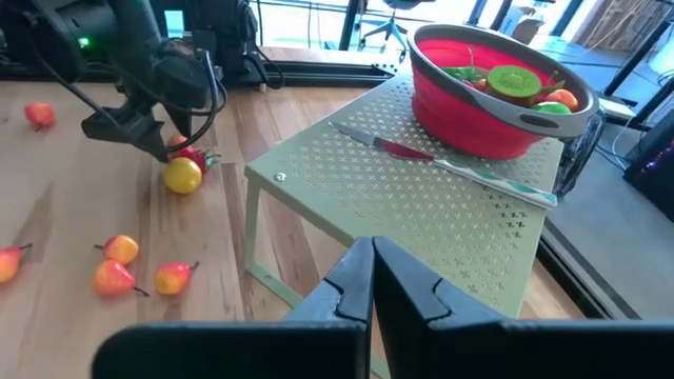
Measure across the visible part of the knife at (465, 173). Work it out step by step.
Physical span ~ 22.0 cm
Edges: (338, 131), (557, 203)
Apparent span = sqrt((557 - 338)**2 + (203 - 131)**2) = 231 px
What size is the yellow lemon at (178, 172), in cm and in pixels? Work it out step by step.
Physical span ~ 4.5 cm
Edges: (169, 163), (195, 189)
Apparent span = sqrt((195 - 169)**2 + (189 - 163)**2) = 37 px
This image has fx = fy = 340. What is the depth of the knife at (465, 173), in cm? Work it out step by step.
Distance = focal length * physical span / apparent span = 340 * 22.0 / 231 = 32.4 cm
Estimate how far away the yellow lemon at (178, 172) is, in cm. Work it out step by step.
Distance = focal length * physical span / apparent span = 340 * 4.5 / 37 = 41.4 cm
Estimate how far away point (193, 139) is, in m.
0.429
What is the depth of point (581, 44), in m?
4.277
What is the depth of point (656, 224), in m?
2.148
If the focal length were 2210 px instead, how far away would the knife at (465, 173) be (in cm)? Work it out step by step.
Distance = focal length * physical span / apparent span = 2210 * 22.0 / 231 = 210.5 cm
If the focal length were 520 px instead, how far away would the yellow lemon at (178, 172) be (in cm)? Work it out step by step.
Distance = focal length * physical span / apparent span = 520 * 4.5 / 37 = 63.2 cm
